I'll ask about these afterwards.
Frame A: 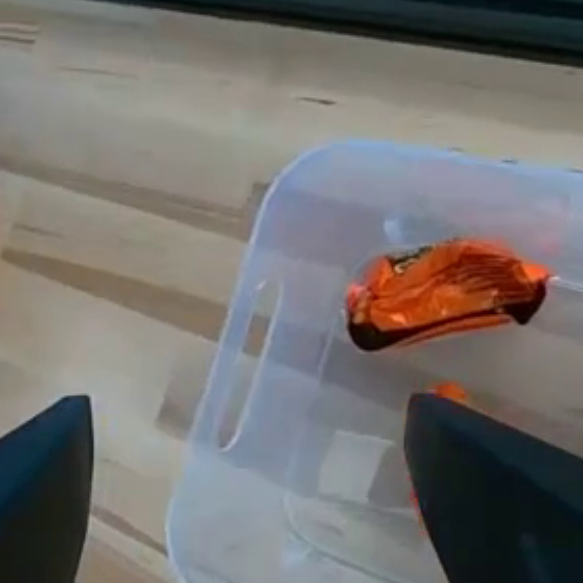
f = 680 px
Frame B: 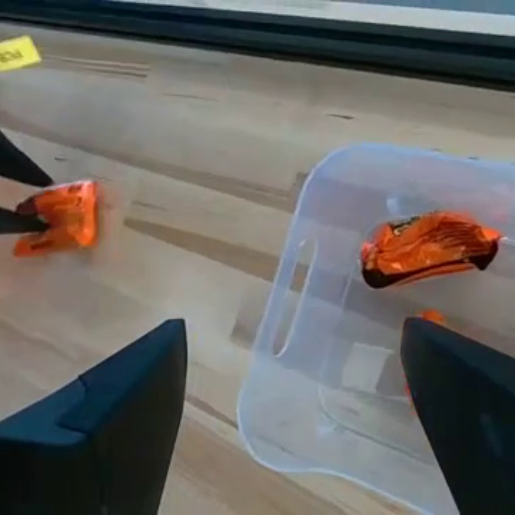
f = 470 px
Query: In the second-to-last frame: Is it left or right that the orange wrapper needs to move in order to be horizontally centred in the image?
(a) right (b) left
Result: (b) left
